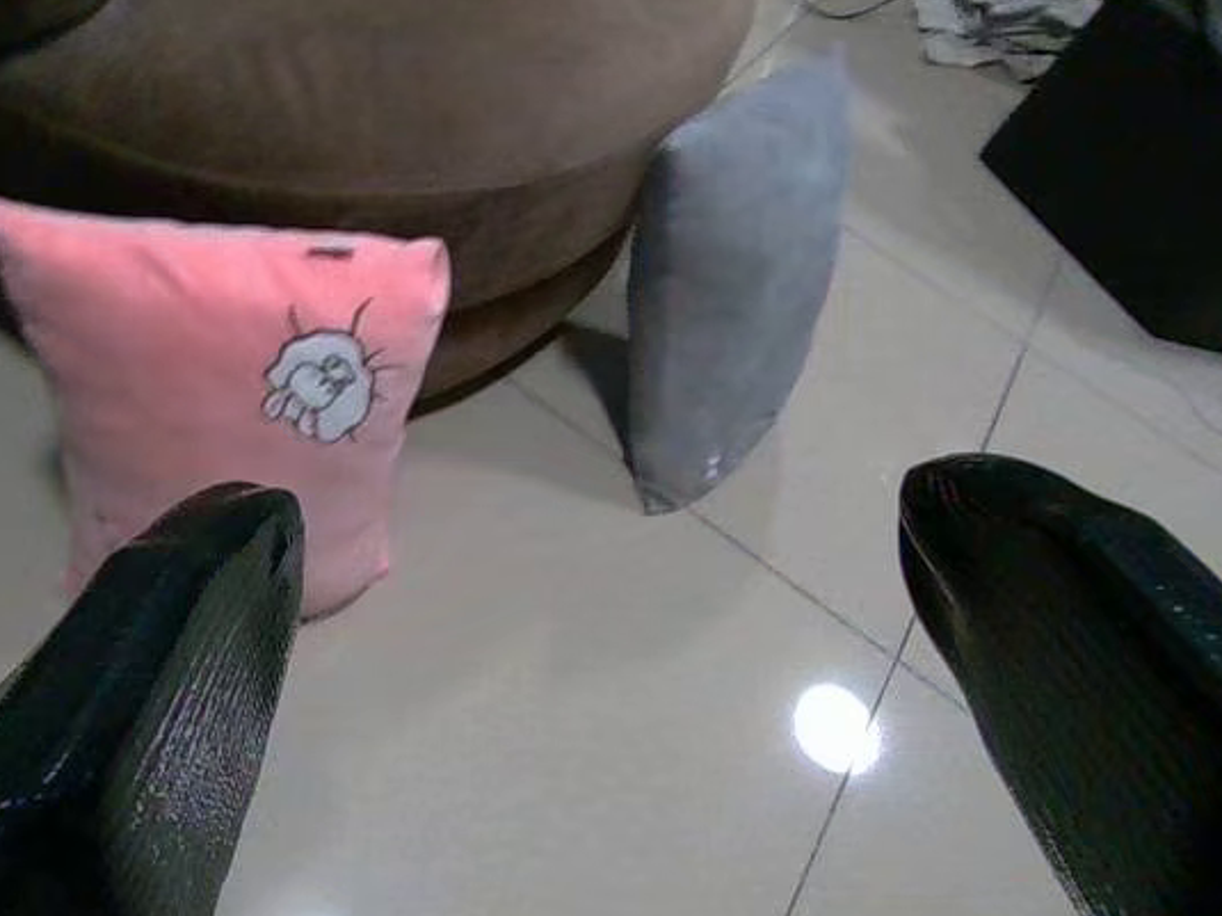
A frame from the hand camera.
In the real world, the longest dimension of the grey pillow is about 378 millimeters.
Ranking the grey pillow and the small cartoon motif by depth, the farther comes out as the grey pillow.
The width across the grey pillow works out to 173 millimeters.
